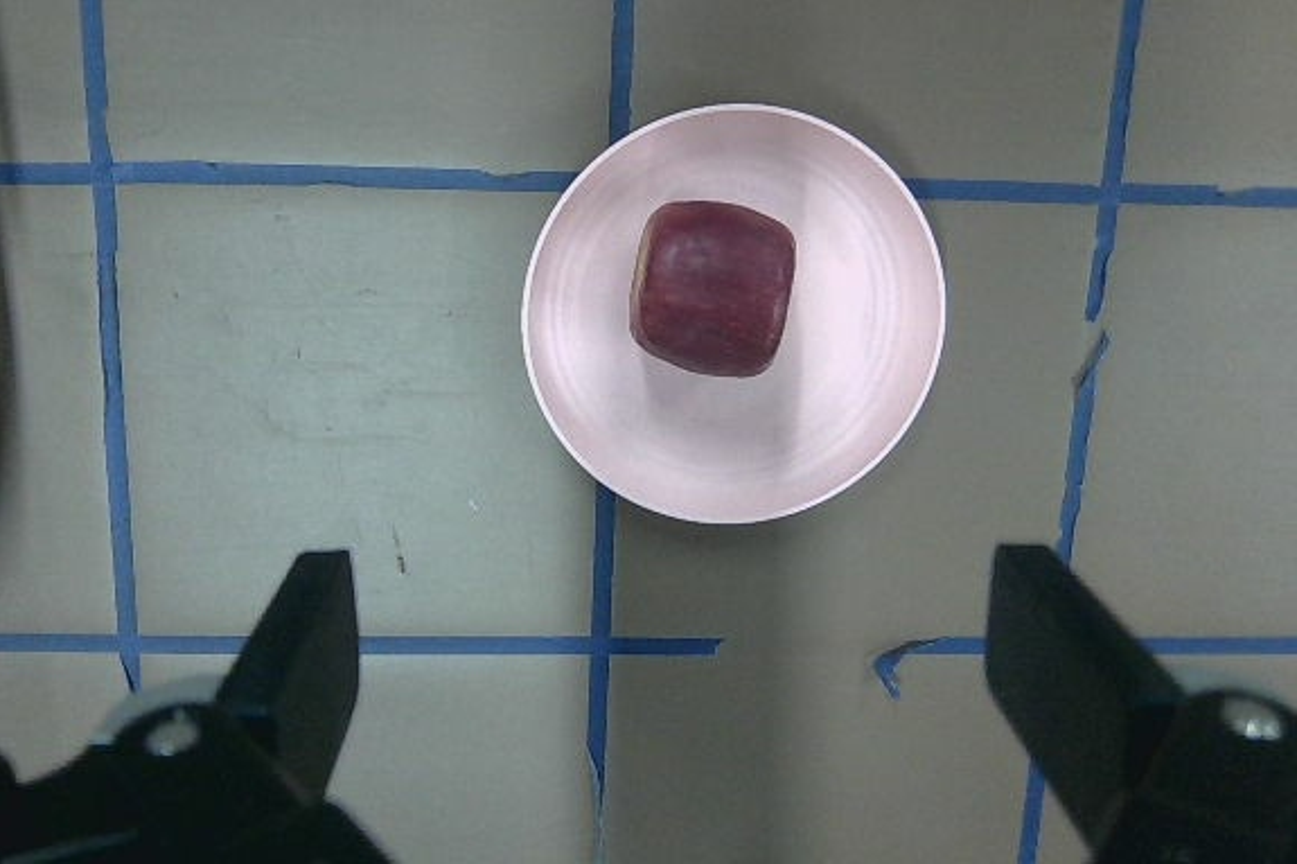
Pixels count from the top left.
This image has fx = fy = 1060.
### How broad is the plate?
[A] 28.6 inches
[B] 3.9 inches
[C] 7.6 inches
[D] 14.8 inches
C

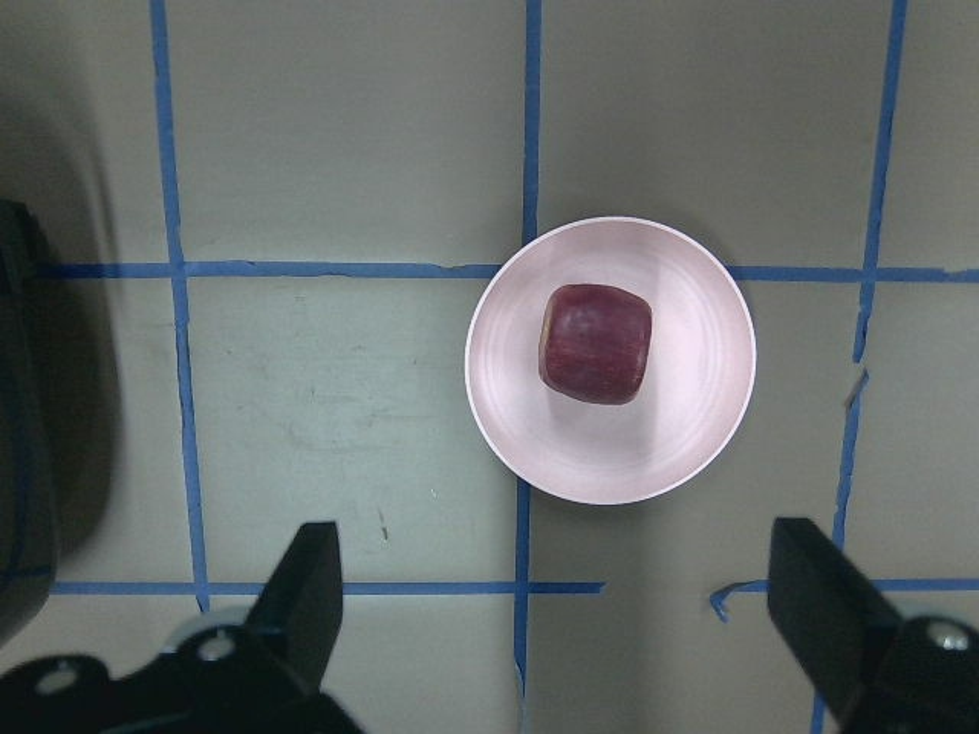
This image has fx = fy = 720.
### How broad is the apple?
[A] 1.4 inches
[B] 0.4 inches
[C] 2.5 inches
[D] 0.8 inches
C

